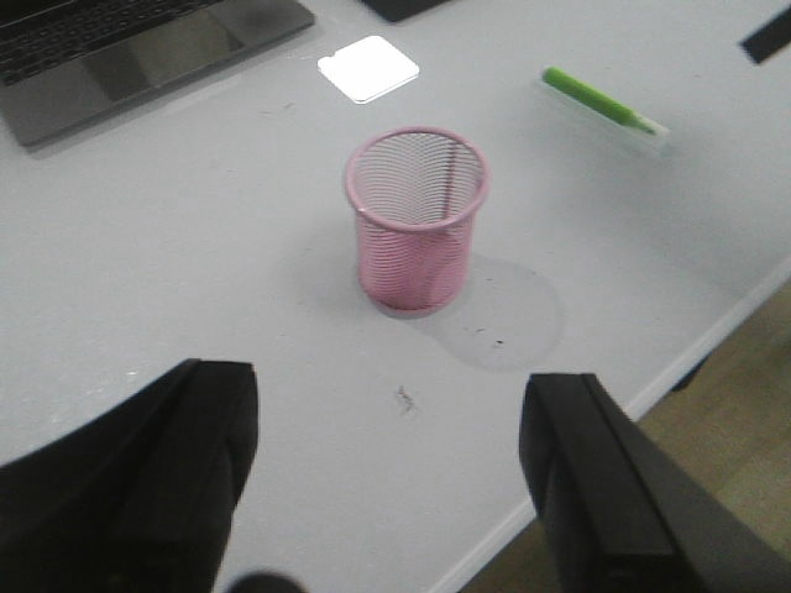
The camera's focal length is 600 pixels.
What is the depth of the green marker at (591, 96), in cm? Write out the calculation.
Real span ≈ 12.4 cm
Edges: (544, 71), (663, 136)
Span in the image = √((663 - 544)² + (136 - 71)²) = 136 px
Depth = focal length · real span / span in the image = 600 · 12.4 / 136 = 54.7 cm
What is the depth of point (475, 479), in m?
0.362
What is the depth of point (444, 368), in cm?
40.4
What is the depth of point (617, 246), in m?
0.461
